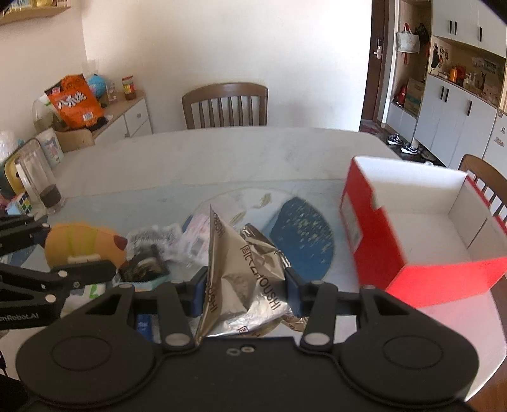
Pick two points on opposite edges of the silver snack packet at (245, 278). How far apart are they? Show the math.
Real size ≈ 4.0 cm
Edges: (208, 275), (283, 283)
Size in the image = √((283 − 208)² + (283 − 275)²) = 75 px
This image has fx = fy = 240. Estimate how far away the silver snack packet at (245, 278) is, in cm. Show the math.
Depth = focal length × real size / size in the image = 240 × 4.0 / 75 = 12.8 cm
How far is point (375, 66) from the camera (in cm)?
225.4
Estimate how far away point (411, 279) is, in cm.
19.4
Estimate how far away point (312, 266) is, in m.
0.32
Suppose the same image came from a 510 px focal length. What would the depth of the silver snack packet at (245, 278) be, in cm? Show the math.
Depth = focal length × real size / size in the image = 510 × 4.0 / 75 = 27.2 cm
